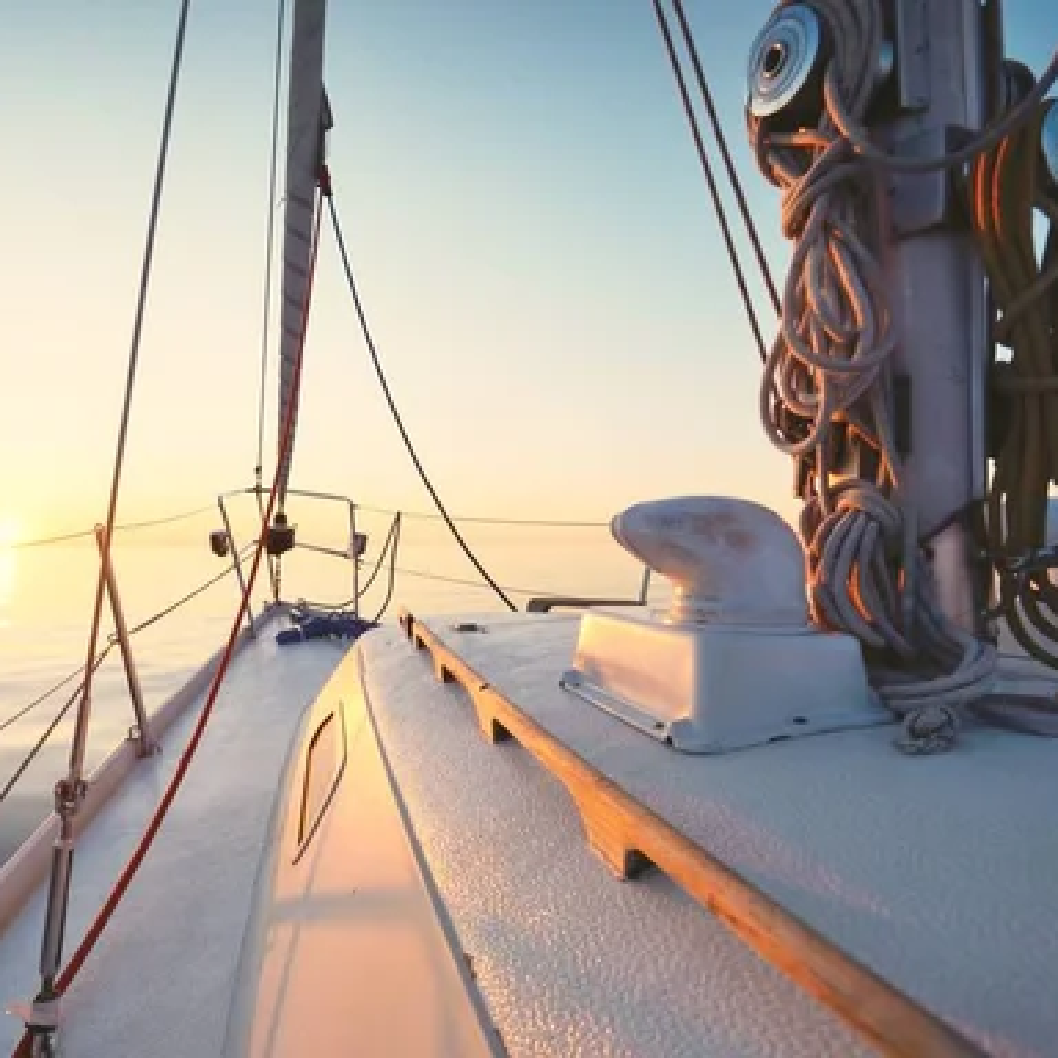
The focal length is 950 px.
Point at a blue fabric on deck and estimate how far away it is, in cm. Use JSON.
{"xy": [326, 629], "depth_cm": 415.0}
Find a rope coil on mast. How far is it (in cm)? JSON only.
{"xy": [1053, 420], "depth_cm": 120.8}
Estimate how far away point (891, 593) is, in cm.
120.8
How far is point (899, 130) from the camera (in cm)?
126.1
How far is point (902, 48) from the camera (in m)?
1.244
